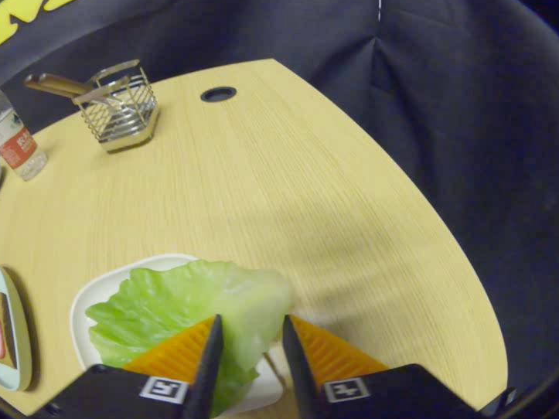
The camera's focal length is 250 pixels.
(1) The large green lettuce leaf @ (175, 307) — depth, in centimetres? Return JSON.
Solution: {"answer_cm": 13.6}
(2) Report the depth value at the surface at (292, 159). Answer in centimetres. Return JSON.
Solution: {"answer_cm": 24.0}
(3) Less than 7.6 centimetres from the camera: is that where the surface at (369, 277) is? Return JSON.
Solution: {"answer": false}
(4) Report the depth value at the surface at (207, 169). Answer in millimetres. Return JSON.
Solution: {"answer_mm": 237}
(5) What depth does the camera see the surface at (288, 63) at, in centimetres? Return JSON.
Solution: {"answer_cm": 57.2}
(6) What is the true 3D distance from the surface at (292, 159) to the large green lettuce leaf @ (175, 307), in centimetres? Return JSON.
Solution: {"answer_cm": 18.2}
